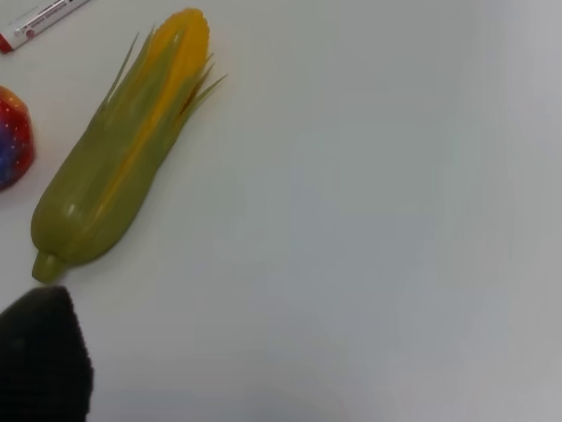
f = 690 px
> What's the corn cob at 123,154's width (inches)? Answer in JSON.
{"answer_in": 2.0}
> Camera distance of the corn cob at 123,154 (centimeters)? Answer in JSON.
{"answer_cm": 42.7}
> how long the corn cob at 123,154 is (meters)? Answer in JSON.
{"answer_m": 0.203}
